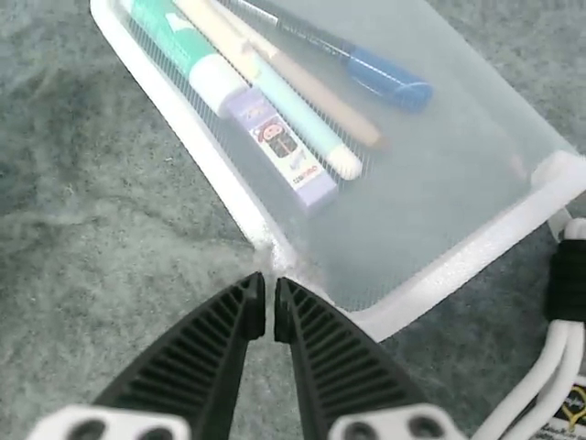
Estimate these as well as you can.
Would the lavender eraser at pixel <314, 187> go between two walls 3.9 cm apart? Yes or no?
Yes.

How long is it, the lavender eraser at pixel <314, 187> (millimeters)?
close to 64 mm

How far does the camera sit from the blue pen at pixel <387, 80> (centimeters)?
About 20.5 cm.

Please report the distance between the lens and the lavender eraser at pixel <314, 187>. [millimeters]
The lavender eraser at pixel <314, 187> sits about 180 mm away.

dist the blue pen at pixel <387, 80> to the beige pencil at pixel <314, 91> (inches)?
They're about 1.5 in apart.

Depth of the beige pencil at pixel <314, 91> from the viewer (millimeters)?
It's 203 mm away.

